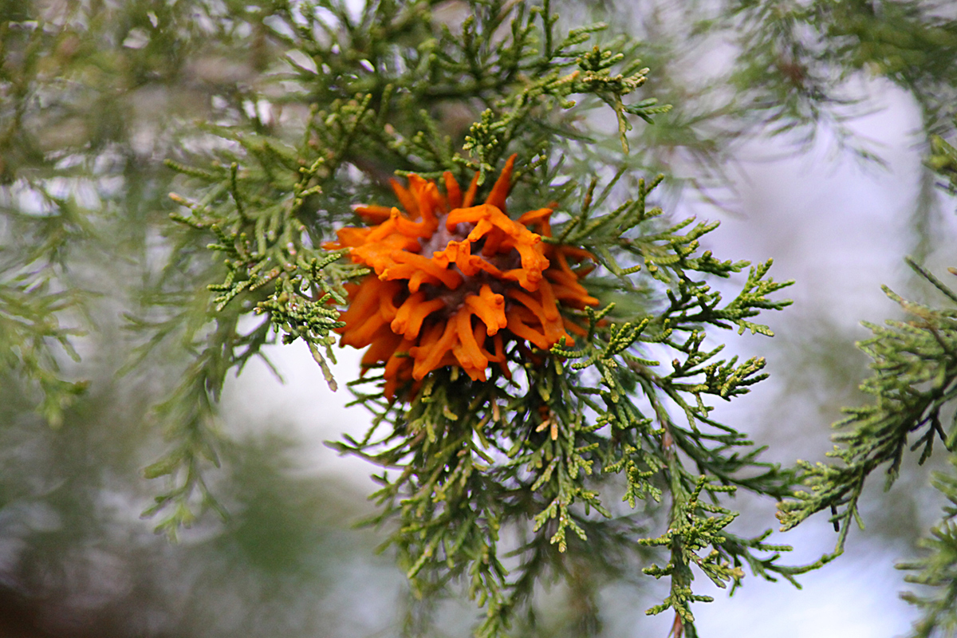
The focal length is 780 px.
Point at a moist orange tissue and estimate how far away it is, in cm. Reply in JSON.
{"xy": [455, 281], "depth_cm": 13.7}
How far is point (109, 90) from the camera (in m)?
0.190
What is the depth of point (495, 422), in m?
0.146
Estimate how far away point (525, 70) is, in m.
0.153
